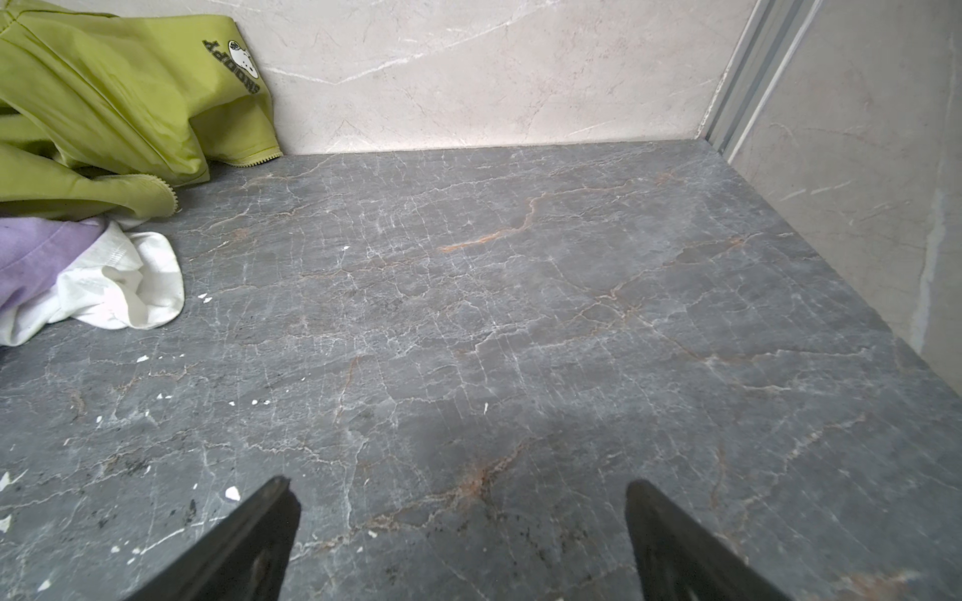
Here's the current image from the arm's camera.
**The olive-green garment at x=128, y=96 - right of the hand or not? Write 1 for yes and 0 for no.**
0

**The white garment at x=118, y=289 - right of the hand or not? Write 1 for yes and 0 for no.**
0

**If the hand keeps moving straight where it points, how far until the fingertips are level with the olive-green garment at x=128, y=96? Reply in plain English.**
Counting only the direction the gripper points, the olive-green garment at x=128, y=96 is ahead of the jaw tips by 27 centimetres.

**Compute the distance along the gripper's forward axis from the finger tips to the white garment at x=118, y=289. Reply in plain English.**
The approach-axis offset between the TCP and the white garment at x=118, y=289 is 14 centimetres.

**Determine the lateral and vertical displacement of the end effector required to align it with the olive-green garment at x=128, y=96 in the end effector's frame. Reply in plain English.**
Aligning the claw with the olive-green garment at x=128, y=96 in the gripper's frame takes 27 centimetres left and 10 centimetres up.

